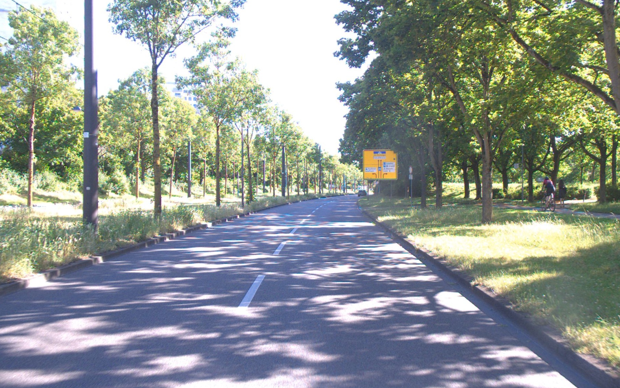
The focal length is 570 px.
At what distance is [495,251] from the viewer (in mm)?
11969

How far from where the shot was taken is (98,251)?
11509mm

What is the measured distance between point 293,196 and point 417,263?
2015 inches

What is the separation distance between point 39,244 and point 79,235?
5.28 feet

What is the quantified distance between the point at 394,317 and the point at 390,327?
518 mm

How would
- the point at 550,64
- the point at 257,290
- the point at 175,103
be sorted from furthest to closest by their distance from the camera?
the point at 175,103
the point at 550,64
the point at 257,290

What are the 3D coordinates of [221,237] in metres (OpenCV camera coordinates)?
(-2.65, 1.26, 17.08)

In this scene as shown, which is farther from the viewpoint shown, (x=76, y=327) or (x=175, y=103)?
(x=175, y=103)

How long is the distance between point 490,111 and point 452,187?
50.1 metres

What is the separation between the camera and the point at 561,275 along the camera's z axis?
8694mm

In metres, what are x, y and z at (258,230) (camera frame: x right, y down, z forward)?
(-1.83, 1.24, 20.32)

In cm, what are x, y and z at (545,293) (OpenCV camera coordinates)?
(297, 119, 709)

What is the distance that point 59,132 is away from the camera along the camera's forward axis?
169 feet

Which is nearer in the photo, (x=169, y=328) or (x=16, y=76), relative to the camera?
(x=169, y=328)

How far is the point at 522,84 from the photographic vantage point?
14904mm

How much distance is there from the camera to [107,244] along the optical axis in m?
12.3

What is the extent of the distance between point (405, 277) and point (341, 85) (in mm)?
22218

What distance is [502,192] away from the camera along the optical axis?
5658cm

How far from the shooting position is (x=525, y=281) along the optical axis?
26.1ft

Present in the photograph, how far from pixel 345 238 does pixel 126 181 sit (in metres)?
59.0

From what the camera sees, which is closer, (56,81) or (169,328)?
(169,328)

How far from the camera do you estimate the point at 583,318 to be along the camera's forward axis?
5831 millimetres

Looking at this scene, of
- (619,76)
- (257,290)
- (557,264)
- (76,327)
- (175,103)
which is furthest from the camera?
(175,103)
